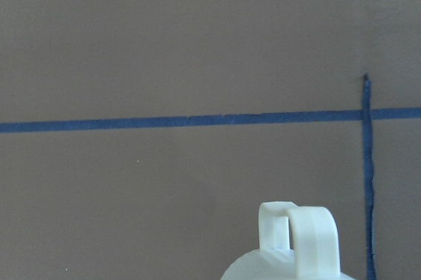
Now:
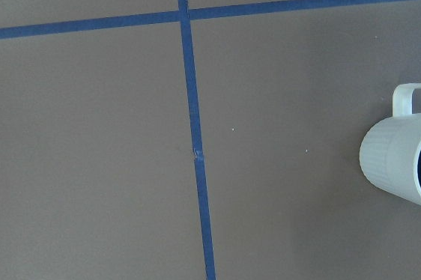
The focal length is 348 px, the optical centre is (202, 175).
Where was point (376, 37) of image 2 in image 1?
[137, 161]
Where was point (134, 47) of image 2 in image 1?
out of view
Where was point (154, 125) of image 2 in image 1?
out of view
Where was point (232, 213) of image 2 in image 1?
out of view
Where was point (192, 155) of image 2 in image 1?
out of view
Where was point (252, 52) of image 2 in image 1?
[13, 168]
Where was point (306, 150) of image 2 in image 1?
[65, 270]
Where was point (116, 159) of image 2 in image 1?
out of view
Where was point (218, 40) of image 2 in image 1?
out of view
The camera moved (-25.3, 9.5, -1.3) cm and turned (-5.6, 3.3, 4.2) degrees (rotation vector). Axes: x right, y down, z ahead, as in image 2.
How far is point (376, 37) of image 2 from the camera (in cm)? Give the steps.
Match in image 1: (137, 161)
Lens distortion: small
Corrected for the turn = (137, 161) rotated by (5.6, -3.3, -4.2) degrees = (113, 132)
Parallax in x = 113 - 376 = -263 px
Pixels from centre = 113 - 202 = -89 px
Depth = (focal length × move right - pixels from centre × move ahead) / parallax = (348 × (-25.3) - (-89) × (-1.3)) / (-263) = (-8804.4 - 115.7) / (-263) = -8920.1 / (-263) = 33.9 cm
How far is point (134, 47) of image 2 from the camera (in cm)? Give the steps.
Match in image 1: out of view, so can't triangulate
Depth by eye ≈ 33.6 cm
